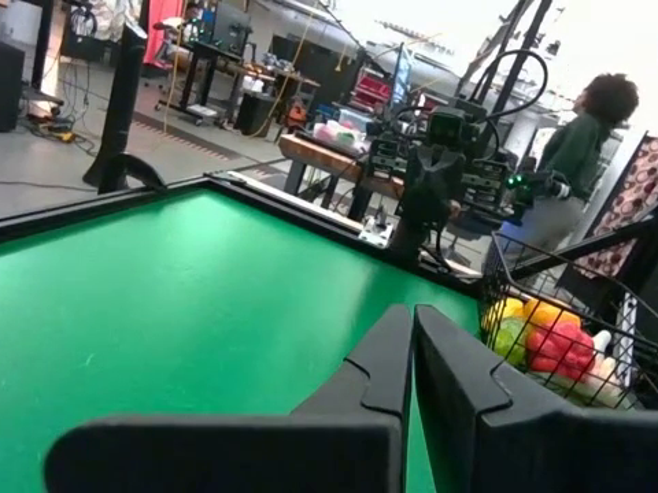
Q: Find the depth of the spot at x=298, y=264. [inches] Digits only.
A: 25
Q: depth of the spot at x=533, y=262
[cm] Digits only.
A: 71
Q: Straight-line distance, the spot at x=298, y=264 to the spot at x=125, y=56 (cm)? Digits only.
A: 280
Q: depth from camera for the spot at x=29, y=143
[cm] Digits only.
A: 326
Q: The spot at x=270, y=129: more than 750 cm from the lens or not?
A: no
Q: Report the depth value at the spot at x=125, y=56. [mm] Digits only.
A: 2852
